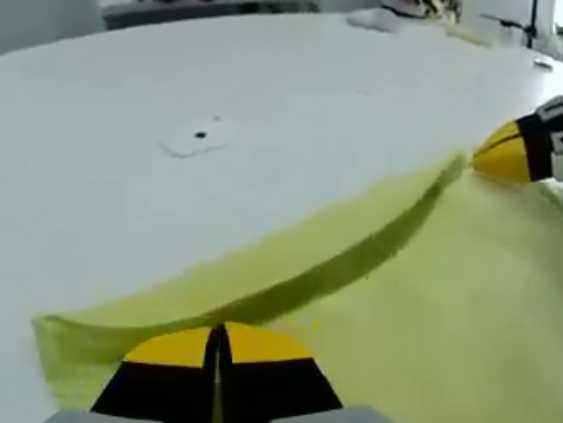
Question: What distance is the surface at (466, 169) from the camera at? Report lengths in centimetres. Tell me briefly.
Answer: The surface at (466, 169) appears at a camera distance of 24.4 centimetres.

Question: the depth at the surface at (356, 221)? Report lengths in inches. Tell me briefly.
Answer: From the viewpoint of this photo, the surface at (356, 221) is 7.4 inches away.

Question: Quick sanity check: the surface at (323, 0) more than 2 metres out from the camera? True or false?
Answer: False

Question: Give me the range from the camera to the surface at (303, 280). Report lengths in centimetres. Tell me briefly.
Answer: The camera sees the surface at (303, 280) at a depth of 15.1 centimetres.

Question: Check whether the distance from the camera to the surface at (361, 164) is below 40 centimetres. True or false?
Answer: True

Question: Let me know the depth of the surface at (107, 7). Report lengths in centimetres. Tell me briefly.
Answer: The distance from the camera to the surface at (107, 7) is 139.1 centimetres.

